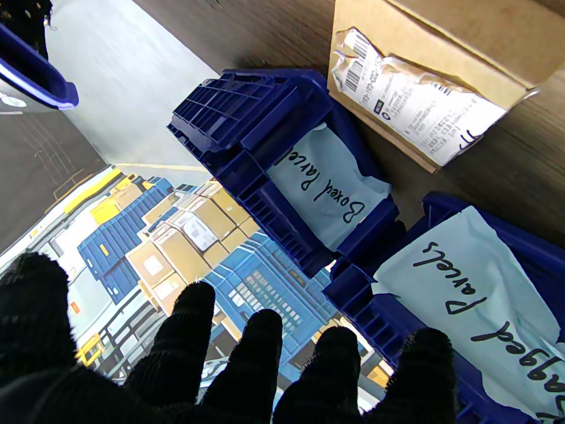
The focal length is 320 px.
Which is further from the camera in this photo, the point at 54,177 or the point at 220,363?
the point at 54,177

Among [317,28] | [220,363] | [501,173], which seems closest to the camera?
[501,173]

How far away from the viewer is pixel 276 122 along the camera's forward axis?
295 millimetres

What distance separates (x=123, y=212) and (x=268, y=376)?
61.1cm

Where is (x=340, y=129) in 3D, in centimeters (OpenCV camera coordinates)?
(5.5, -8.1, 32.8)

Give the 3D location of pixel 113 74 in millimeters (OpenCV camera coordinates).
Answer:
(-420, -343, 759)

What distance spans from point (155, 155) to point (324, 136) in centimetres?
47.6

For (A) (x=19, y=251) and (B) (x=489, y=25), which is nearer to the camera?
(B) (x=489, y=25)

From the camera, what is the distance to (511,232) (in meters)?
0.253

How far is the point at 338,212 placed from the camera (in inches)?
14.94

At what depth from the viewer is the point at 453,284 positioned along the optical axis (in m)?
0.261

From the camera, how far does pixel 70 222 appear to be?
2.062ft

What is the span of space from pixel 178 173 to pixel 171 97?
0.657 ft

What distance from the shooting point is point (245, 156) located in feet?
0.982

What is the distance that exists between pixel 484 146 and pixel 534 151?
0.031 meters

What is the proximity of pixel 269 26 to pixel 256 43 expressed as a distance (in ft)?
0.208

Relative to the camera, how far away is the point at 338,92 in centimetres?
25.5

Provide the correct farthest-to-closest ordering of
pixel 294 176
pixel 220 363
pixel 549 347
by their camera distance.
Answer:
pixel 220 363 → pixel 294 176 → pixel 549 347

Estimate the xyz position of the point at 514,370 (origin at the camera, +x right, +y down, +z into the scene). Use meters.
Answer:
(0.142, 0.098, 0.215)

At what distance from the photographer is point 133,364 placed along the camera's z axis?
49.8 centimetres

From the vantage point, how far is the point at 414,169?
0.327 m

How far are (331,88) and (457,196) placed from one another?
0.489 feet

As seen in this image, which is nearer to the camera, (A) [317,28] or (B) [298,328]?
(A) [317,28]
